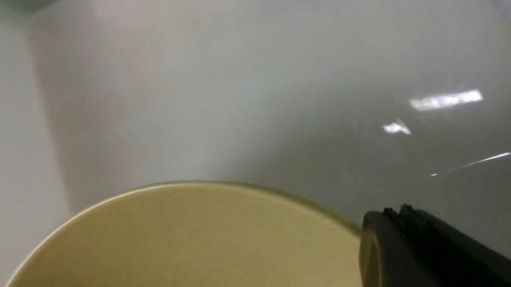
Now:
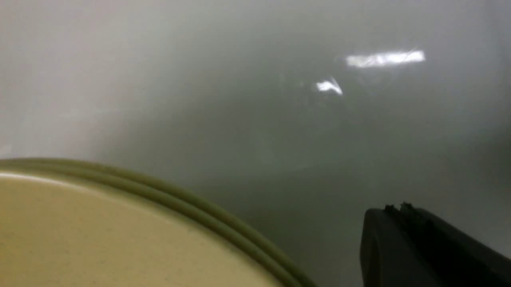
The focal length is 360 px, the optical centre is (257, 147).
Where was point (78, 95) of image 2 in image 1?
[197, 146]
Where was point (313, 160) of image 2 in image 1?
[386, 187]
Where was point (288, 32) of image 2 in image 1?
[356, 87]
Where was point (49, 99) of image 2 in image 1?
[176, 150]
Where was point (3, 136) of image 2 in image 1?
[143, 180]
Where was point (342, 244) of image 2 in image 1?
hidden
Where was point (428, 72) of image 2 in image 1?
[479, 109]
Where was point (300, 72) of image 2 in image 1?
[369, 116]
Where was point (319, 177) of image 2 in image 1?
[393, 201]
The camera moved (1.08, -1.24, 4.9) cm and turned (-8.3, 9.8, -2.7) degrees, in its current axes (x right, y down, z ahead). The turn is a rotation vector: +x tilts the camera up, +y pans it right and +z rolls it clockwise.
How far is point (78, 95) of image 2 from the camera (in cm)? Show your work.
In image 1: (197, 146)
Lens distortion: small
With the camera's turn undone = (197, 146) rotated by (8.3, -9.8, 2.7) degrees = (131, 88)
Parallax in x = 131 - 78 = 53 px
Pixels from centre = 131 - 257 = -126 px
Depth = (focal length × move right - pixels from centre × move ahead) / parallax = (360 × 1.08 - (-126) × 4.9) / 53 = (388.8 - (-617.4)) / 53 = 1006.2 / 53 = 19.0 cm
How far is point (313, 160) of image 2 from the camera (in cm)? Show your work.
In image 1: (386, 187)
Lens distortion: small
With the camera's turn undone = (386, 187) rotated by (8.3, -9.8, 2.7) degrees = (319, 138)
Parallax in y = 138 - 160 = -22 px
Pixels from centre = 138 - 147 = -9 px
Depth = (focal length × move down - pixels from centre × move ahead) / parallax = (360 × (-1.24) - (-9) × 4.9) / (-22) = (-446.4 - (-44.1)) / (-22) = -402.3 / (-22) = 18.3 cm
